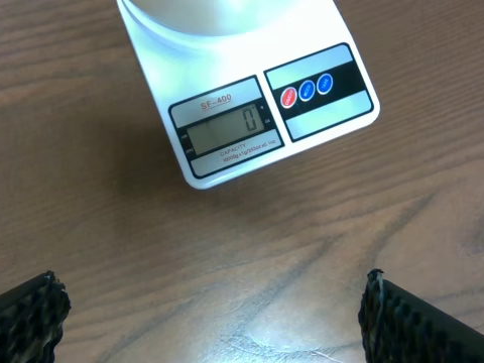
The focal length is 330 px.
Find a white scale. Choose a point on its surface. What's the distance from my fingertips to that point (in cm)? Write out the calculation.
Where the fingertips would meet: at (213, 298), depth ~ 9.5 cm
White scale: at (264, 92), depth ~ 23.2 cm
Forward = object depth - fingertip depth = 23.2 - 9.5 = 13.7 cm
Right of the fingertips ~ 3.5 cm
Down from the fingertips ~ -9.7 cm
Straight-line distance = sqrt(forward**2 + right**2 + down**2) = sqrt(13.7**2 + 3.5**2 + (-9.7)**2) = 17.1 cm
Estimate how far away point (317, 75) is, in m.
0.235
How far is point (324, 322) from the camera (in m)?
0.223
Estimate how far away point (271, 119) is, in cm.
23.1
